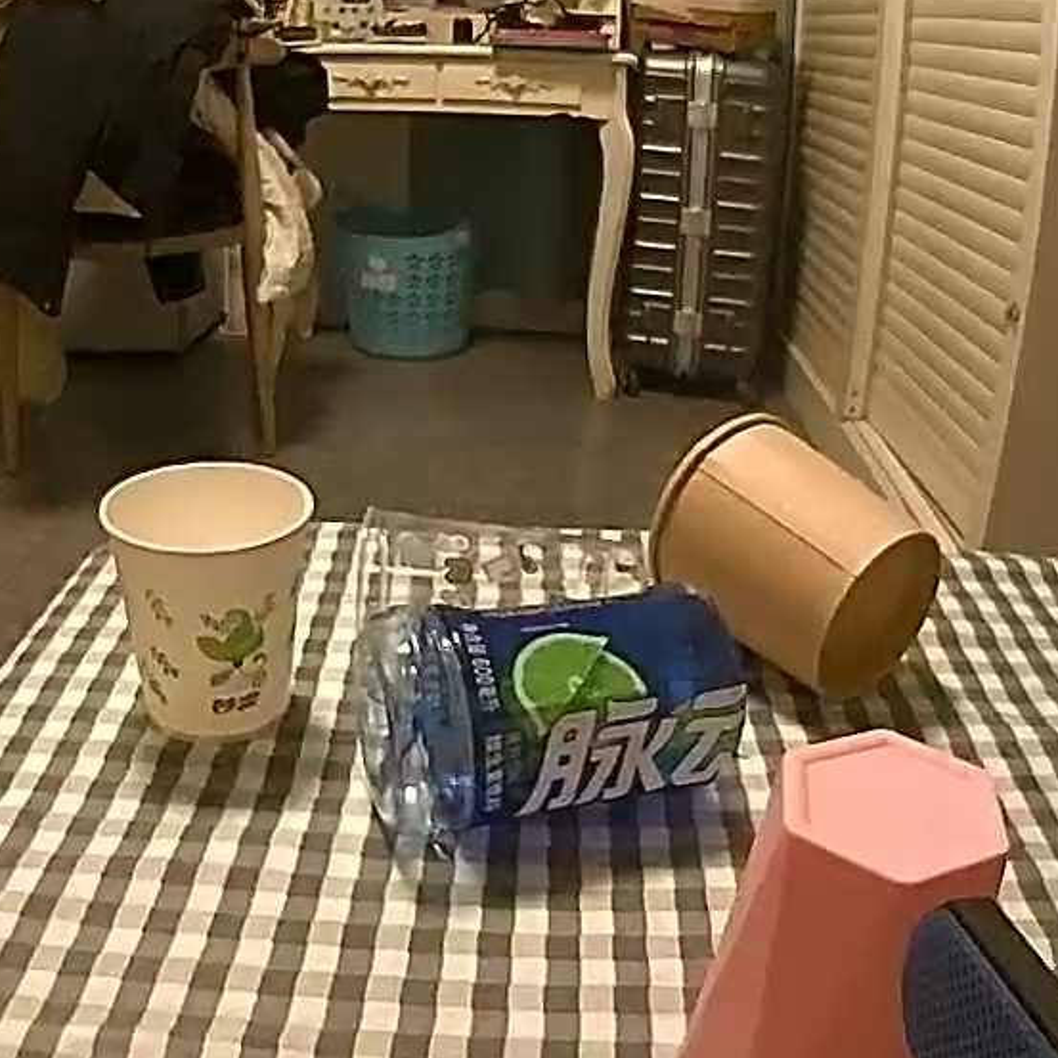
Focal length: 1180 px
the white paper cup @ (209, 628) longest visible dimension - 98 millimetres
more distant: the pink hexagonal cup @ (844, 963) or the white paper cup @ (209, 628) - The white paper cup
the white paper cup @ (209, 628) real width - 57 millimetres
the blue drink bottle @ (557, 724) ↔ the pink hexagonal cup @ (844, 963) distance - 131 millimetres
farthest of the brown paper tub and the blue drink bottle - The brown paper tub
